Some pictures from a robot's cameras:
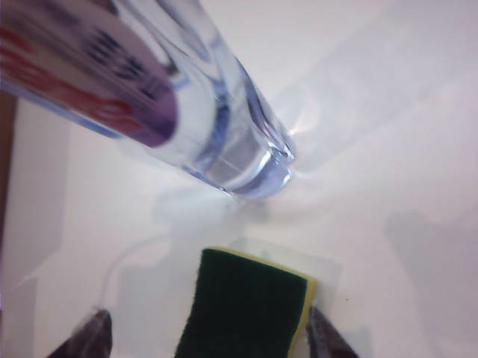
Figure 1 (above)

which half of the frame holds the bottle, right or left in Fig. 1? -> left
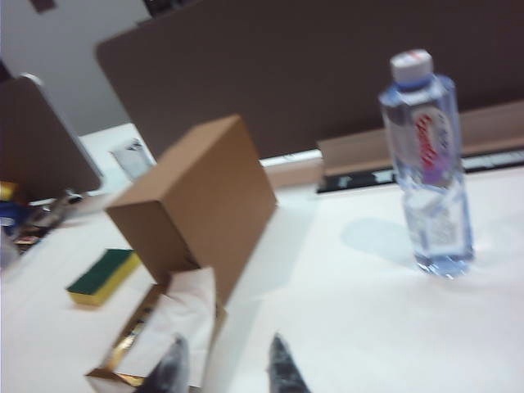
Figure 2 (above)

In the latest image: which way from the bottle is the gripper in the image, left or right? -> left
